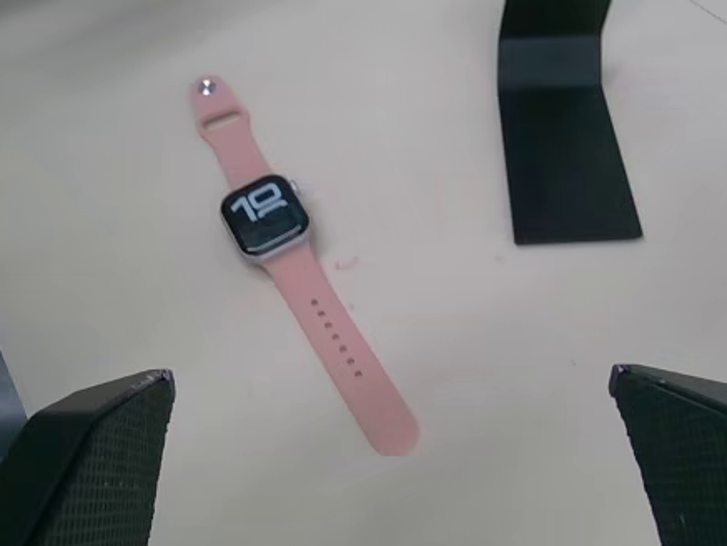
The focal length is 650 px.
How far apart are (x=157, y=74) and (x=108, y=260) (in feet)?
0.394

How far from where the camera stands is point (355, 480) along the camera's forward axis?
23.5cm

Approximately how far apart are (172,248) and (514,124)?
0.568 feet

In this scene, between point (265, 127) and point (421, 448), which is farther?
point (265, 127)

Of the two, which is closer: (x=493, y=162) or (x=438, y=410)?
(x=438, y=410)

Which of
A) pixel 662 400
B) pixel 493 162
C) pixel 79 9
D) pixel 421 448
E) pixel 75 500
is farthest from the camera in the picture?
pixel 79 9

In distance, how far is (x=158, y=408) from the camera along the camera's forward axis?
0.096 m

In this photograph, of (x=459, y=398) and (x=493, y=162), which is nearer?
(x=459, y=398)

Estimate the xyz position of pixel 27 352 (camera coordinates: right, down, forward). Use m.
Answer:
(-0.143, 0.033, 0.267)

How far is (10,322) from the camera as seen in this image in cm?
27.6

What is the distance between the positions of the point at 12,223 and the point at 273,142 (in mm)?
131

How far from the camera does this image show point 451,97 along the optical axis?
13.35 inches

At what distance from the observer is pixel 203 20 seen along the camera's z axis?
0.377m

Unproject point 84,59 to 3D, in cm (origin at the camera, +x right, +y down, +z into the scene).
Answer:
(-15.7, -11.9, 36.5)

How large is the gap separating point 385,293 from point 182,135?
0.450 feet

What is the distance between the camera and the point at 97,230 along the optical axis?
300mm

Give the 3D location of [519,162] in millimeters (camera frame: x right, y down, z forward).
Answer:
(72, -51, 312)

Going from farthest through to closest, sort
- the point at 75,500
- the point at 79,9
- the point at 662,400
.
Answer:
the point at 79,9, the point at 662,400, the point at 75,500

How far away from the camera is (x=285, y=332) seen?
0.268 metres

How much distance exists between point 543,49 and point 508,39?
18 mm

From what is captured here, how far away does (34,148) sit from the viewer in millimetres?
330

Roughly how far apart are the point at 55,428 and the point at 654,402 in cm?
7.8

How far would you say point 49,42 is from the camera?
1.226 ft
